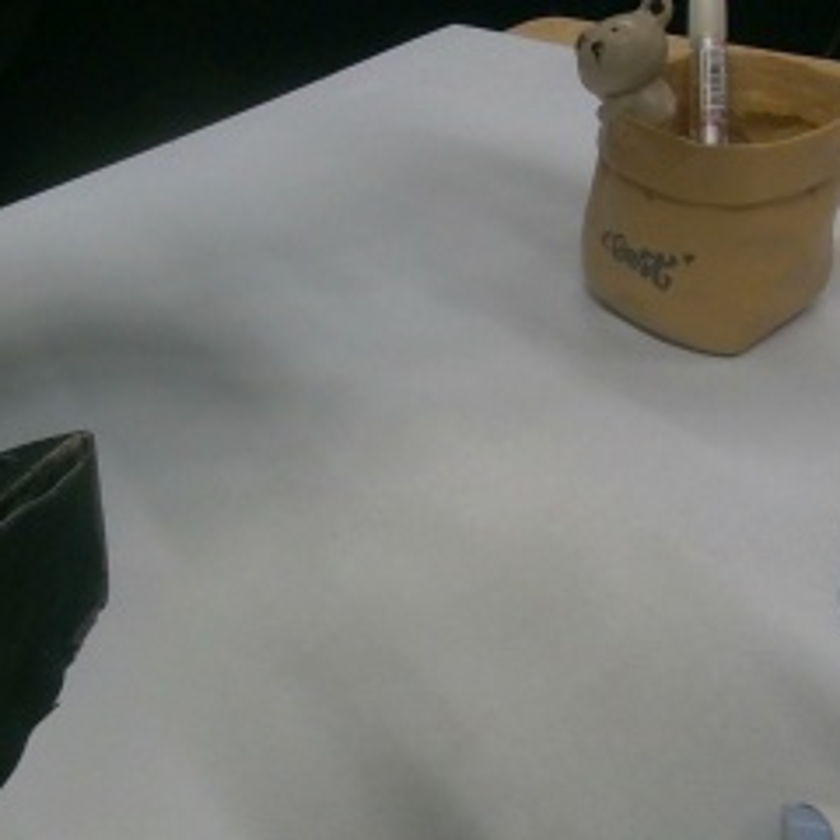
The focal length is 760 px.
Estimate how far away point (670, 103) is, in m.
0.238
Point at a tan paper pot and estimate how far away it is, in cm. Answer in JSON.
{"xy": [708, 246], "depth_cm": 23.6}
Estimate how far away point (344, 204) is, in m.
0.398
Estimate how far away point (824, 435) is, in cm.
22.9
